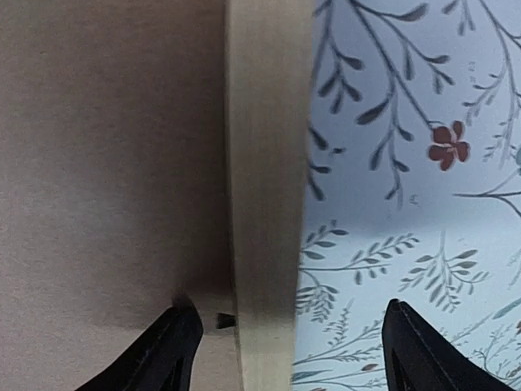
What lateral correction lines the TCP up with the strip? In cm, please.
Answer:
Left by 0.5 centimetres
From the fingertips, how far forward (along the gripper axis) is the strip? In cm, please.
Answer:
Approximately 1.1 centimetres
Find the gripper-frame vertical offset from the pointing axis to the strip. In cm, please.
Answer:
Up by 4.9 centimetres
